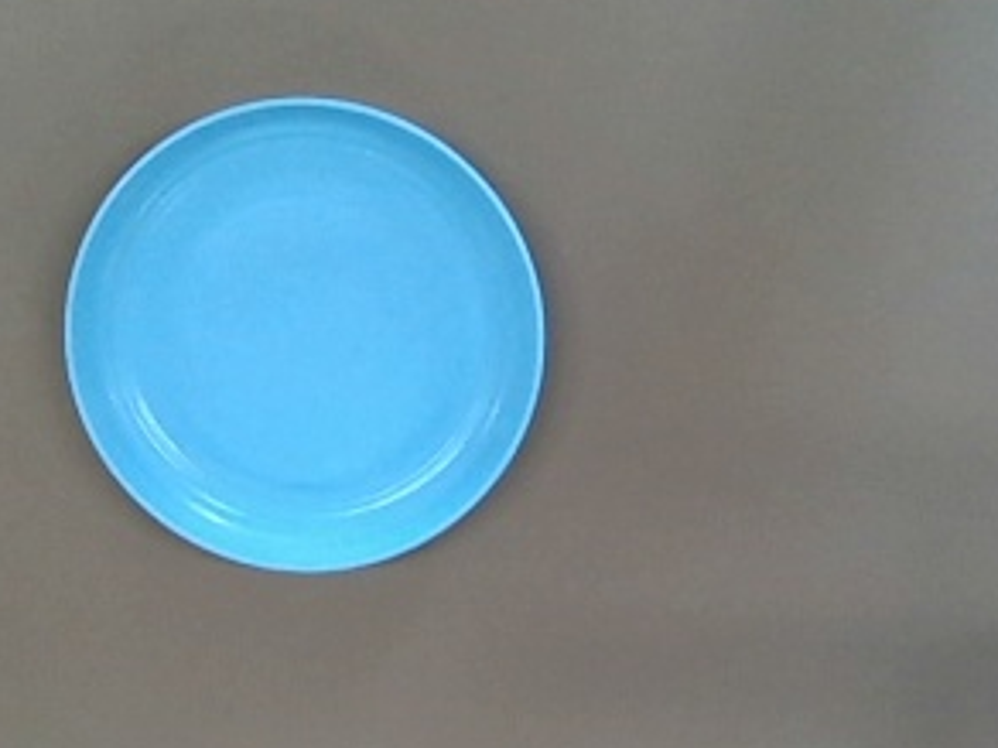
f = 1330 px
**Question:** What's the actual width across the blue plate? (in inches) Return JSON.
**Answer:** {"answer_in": 7.9}

